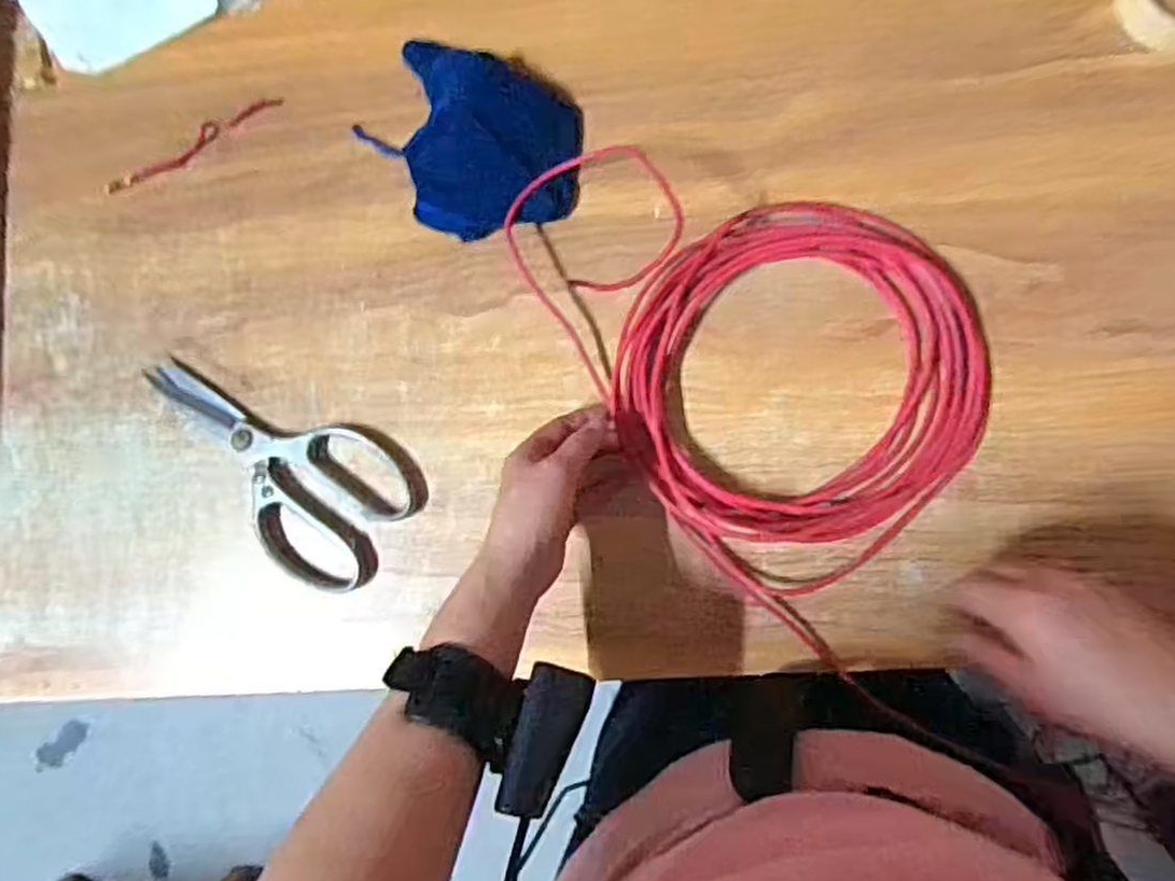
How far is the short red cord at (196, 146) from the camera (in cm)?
56.2
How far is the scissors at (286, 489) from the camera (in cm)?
52.9
